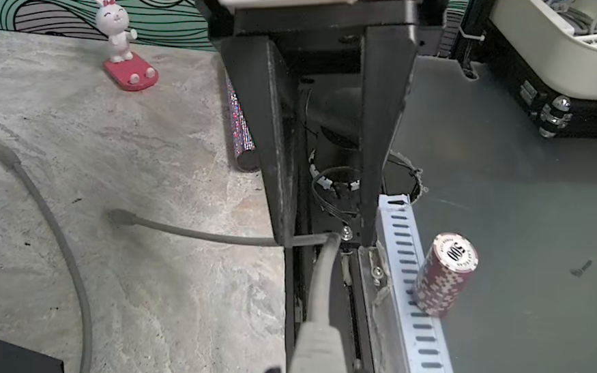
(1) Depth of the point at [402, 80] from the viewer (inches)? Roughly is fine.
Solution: 7 in
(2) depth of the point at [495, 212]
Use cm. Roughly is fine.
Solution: 55 cm
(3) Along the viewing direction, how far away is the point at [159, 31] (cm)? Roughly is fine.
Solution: 76 cm
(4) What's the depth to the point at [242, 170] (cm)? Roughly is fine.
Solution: 54 cm
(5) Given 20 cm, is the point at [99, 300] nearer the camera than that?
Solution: No
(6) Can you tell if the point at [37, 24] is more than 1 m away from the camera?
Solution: No
